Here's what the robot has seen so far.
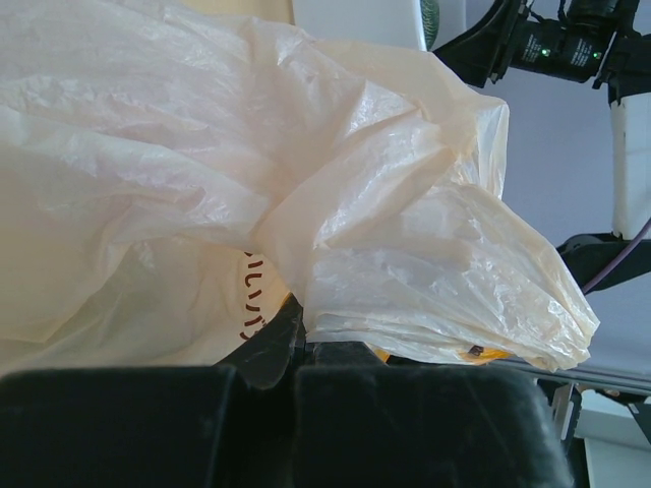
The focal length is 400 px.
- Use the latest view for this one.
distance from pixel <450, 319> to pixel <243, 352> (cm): 7.8
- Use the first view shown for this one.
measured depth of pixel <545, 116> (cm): 67.7
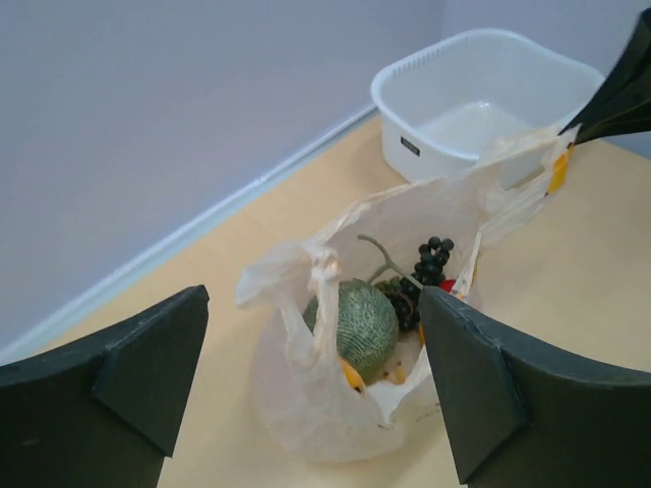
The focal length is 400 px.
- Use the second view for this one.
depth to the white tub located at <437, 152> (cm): 57.1
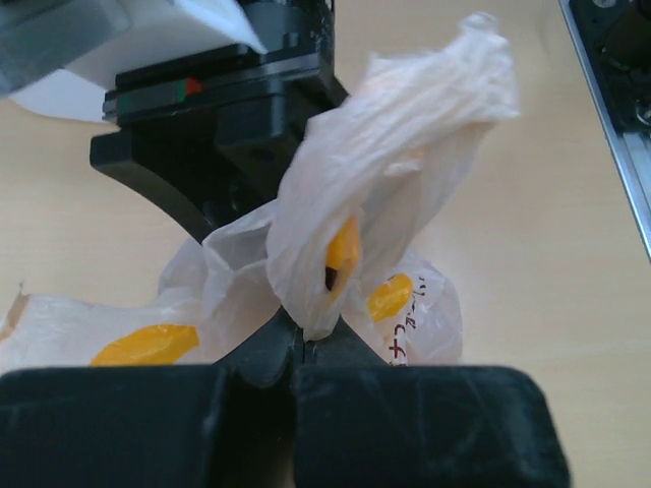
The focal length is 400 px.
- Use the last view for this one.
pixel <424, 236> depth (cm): 36.9
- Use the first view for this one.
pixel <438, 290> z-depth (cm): 13.5
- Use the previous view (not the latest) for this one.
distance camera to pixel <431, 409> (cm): 46.9
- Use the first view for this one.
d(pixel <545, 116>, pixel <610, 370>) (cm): 51.0
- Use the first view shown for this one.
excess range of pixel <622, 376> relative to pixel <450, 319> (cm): 60.2
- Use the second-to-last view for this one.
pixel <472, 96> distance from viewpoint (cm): 80.5
